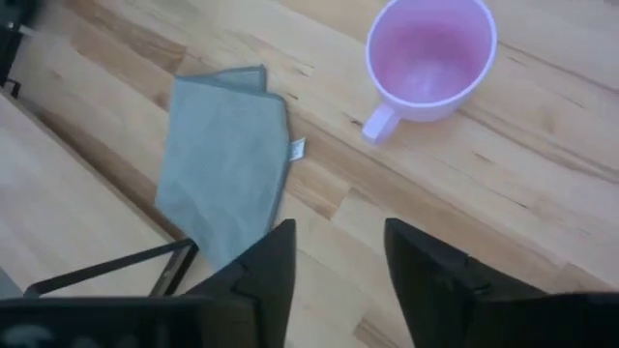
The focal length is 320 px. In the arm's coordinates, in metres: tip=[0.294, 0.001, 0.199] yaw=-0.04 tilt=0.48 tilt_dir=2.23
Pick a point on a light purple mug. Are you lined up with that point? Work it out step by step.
Light purple mug: at (430, 49)
Where the gripper would land: (389, 194)
Offset right in the picture: about 0.038 m
Offset up in the picture: about 0.136 m
Picture right, in the arm's axes = (cos(yaw), sin(yaw)) = (cos(-0.04), sin(-0.04)) = (0.999, -0.040)
Picture up, in the arm's axes = (-sin(yaw), cos(yaw)) = (0.040, 0.999)
Move = offset right * picture right + offset up * picture up = 0.038 * (0.999, -0.040) + 0.136 * (0.040, 0.999) = (0.043, 0.134) m
New position = tip + move = (0.294, 0.001) + (0.043, 0.134) = (0.337, 0.135) m
Length of the move = sqrt(0.043^2 + 0.134^2) = 0.141 m
Lined up (within 0.02 m)? 0.141 >= 0.02, so no
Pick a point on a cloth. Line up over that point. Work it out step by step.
Cloth: at (224, 172)
Where the gripper would land: (389, 194)
Offset right in the picture: about -0.182 m
Offset up in the picture: about 0.022 m
Picture right, in the arm's axes = (cos(yaw), sin(yaw)) = (cos(-0.04), sin(-0.04)) = (0.999, -0.040)
Picture up, in the arm's axes = (-sin(yaw), cos(yaw)) = (0.040, 0.999)
Move = offset right * picture right + offset up * picture up = -0.182 * (0.999, -0.040) + 0.022 * (0.040, 0.999) = (-0.181, 0.029) m
New position = tip + move = (0.294, 0.001) + (-0.181, 0.029) = (0.113, 0.030) m
Length of the move = sqrt((-0.181)^2 + 0.029^2) = 0.183 m
Lined up already (within 0.02 m)? 0.183 >= 0.02, so no
